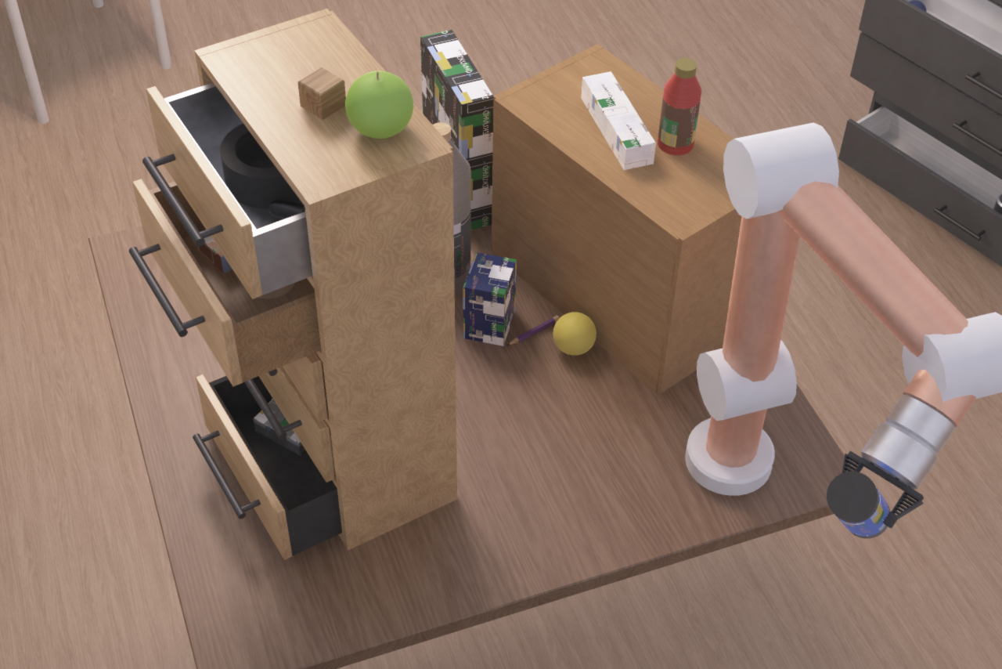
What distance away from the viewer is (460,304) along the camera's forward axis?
7.573 feet

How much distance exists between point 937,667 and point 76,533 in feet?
5.690

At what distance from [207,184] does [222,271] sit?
0.761 feet

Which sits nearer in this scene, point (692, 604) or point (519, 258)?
point (519, 258)

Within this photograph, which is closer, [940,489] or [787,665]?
[787,665]

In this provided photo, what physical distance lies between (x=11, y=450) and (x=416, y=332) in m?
1.665

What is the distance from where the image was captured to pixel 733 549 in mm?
2948

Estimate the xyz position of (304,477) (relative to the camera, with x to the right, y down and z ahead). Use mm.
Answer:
(-279, 203, 2049)

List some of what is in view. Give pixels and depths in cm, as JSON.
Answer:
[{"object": "bottle", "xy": [679, 109], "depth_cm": 201.2}, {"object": "cube", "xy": [322, 93], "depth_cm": 158.8}]

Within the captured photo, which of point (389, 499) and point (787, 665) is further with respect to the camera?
point (787, 665)

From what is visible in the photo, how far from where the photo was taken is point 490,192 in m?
2.380

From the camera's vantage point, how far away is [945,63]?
328.6cm

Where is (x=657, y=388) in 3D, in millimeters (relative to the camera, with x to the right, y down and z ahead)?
(236, 81, 2181)

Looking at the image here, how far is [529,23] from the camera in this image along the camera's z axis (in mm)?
4185

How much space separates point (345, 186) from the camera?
1538 mm

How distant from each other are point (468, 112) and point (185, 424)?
25.33 inches

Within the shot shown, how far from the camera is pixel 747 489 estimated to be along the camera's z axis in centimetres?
204.8

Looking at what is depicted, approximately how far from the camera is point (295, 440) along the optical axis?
205.5cm
